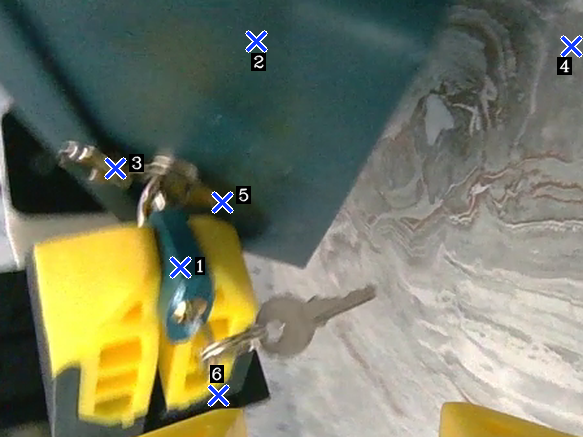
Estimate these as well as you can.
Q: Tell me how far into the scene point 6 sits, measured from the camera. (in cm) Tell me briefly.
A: Roughly 17.3 centimeters.
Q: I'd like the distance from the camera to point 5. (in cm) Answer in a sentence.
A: The camera is 14.3 centimeters from point 5.
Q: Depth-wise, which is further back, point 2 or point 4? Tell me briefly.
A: Point 4.
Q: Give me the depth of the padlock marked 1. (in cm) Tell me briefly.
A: About 11.4 centimeters.
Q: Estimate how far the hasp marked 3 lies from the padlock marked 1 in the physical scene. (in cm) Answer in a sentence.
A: I get 3.2 centimeters.
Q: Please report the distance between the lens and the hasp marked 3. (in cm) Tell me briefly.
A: Maybe 12.8 centimeters.
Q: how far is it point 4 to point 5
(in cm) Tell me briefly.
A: ~9.8 centimeters
